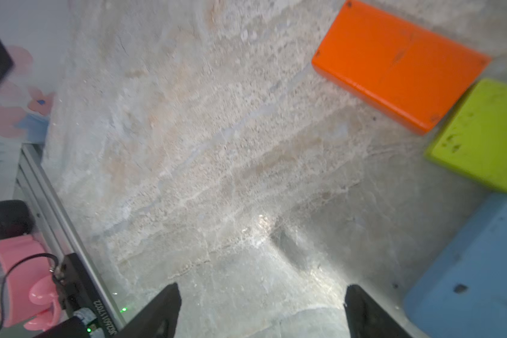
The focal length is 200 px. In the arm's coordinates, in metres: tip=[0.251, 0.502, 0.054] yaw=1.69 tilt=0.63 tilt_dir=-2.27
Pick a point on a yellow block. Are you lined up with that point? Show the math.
Yellow block: at (502, 142)
Spot straight below the gripper: (293, 266)
Gap right in the picture ≈ 0.086 m
Gap up in the picture ≈ 0.064 m
Picture right, in the arm's axes = (cos(yaw), sin(yaw)) = (cos(1.69), sin(1.69)) = (-0.119, 0.993)
Picture up, in the arm's axes = (-sin(yaw), cos(yaw)) = (-0.993, -0.119)
Move = gap right × picture right + gap up × picture up = 0.086 × (-0.119, 0.993) + 0.064 × (-0.993, -0.119) = (-0.074, 0.078) m
Goal = tip + move = (0.251, 0.502) + (-0.074, 0.078) = (0.177, 0.580) m
Distance to move = √((-0.074)² + 0.078²) = 0.108 m
Lined up (within 0.02 m)? 0.108 ≥ 0.02, so no
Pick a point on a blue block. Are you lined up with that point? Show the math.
Blue block: at (492, 288)
Spot straight below the gripper: (293, 266)
Gap right in the picture ≈ 0.086 m
Gap up in the picture ≈ 0.012 m (measured in the arm's xy plane; from this camera angle, the point appears below the landing spot)
Picture right, in the arm's axes = (cos(yaw), sin(yaw)) = (cos(1.69), sin(1.69)) = (-0.119, 0.993)
Picture up, in the arm's axes = (-sin(yaw), cos(yaw)) = (-0.993, -0.119)
Move = gap right × picture right + gap up × picture up = 0.086 × (-0.119, 0.993) + 0.012 × (-0.993, -0.119) = (-0.022, 0.084) m
Goal = tip + move = (0.251, 0.502) + (-0.022, 0.084) = (0.229, 0.586) m
Distance to move = √((-0.022)² + 0.084²) = 0.087 m
Lined up (within 0.02 m)? 0.087 ≥ 0.02, so no
